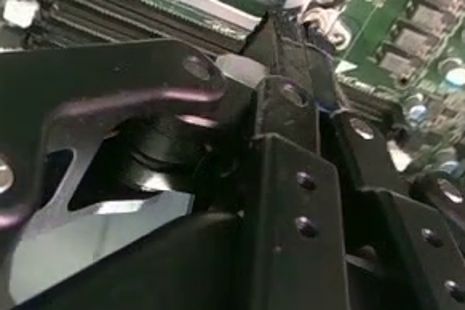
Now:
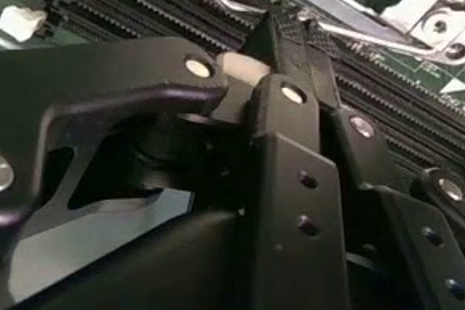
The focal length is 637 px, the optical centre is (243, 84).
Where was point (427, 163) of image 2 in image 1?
hidden
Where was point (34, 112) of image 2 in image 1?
on the gripper
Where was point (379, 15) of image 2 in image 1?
hidden
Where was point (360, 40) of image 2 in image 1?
hidden
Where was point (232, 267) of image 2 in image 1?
on the gripper
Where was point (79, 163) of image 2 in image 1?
on the gripper
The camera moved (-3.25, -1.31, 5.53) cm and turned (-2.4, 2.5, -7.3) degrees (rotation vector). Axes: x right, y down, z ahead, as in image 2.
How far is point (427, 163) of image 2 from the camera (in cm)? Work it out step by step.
In image 1: hidden, so can't triangulate
Estimated depth ≈ 19.8 cm
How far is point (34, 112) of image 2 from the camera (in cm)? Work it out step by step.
In image 1: it moves with the camera, so can't triangulate
Estimated depth ≈ 8.2 cm
